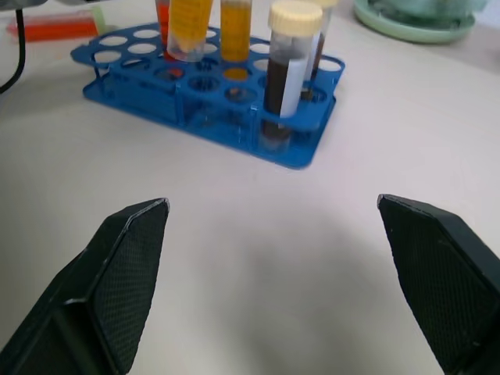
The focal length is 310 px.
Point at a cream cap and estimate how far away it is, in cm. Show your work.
Location: (292, 17)
Edge pixels: (269, 18), (322, 18)
Apparent span = 322 - 269 = 53 px
Physical span ≈ 3.4 cm
Distance from the camera = focal length · physical span / apparent span = 310 · 3.4 / 53 = 19.9 cm
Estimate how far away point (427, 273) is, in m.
0.07
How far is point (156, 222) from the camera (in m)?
0.09
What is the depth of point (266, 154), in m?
0.27
